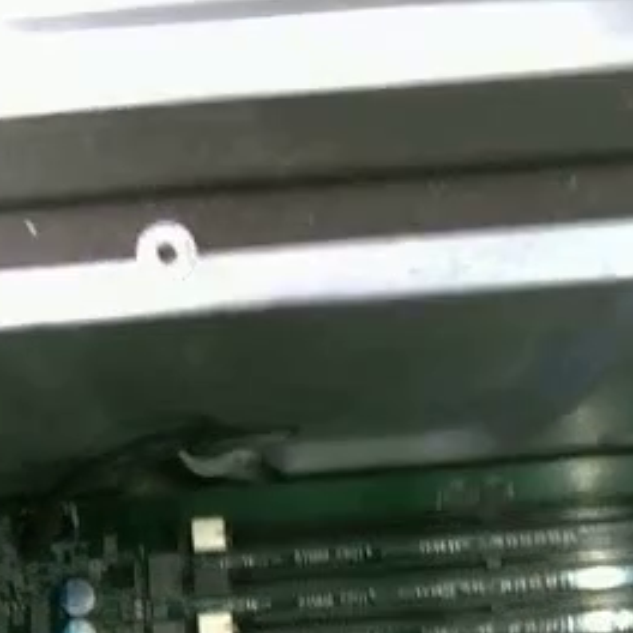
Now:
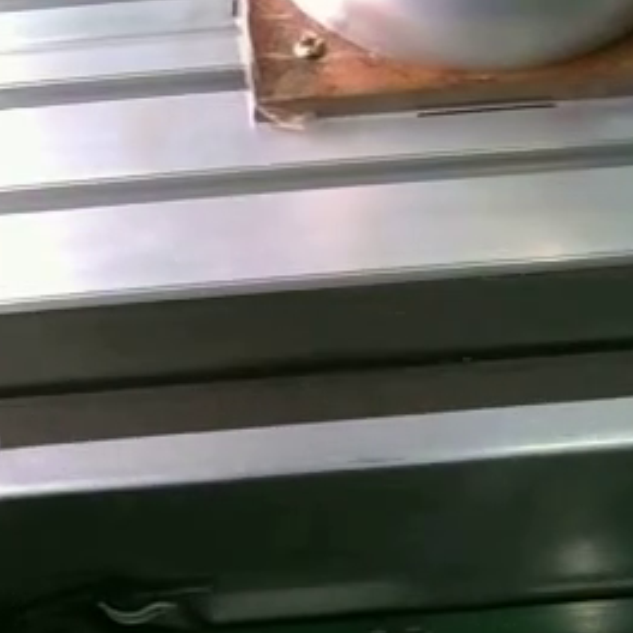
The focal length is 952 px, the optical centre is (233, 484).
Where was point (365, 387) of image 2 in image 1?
[610, 185]
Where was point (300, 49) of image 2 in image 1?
out of view
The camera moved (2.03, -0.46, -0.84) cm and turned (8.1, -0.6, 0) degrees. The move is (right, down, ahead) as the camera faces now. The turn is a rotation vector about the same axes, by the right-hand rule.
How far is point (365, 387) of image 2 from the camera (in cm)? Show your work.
Match in image 1: (610, 185)
Lens distortion: small
Corrected for the turn = (610, 185) rotated by (-8.1, 0.6, 0) degrees = (609, 327)
Shift in x = 609 - 365 = 244 px
Pixels from centre = 609 - 233 = 376 px
Depth = (focal length × move right - pixels from centre × move ahead) / shift = (952 × 2.03 - 376 × (-0.84)) / 244 = (1932.56 - (-315.84)) / 244 = 2248.4 / 244 = 9.2 cm
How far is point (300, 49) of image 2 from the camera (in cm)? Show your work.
Match in image 1: out of view, so can't triangulate
Depth ≈ 29.7 cm
